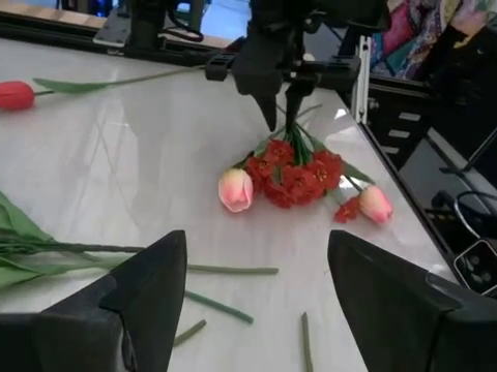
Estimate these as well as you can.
sideways move needed to align with the green stem at (x=199, y=299)?
3.3 centimeters to the left.

sideways move needed to align with the long leaf at (x=1, y=206)?
20.5 centimeters to the left.

sideways move needed to align with the red tulip at (x=10, y=93)?
26.6 centimeters to the left.

Per the end effector's camera, does it need to go up or down to point at the red tulip at (x=10, y=93)?
Up.

How much do I need to move up or down, in my own frame, to center the gripper on the green stem at (x=199, y=299)?
12.0 centimeters down.

how far do the fingers have to go forward to get to the red tulip at (x=10, y=93)
Approximately 30.8 centimeters.

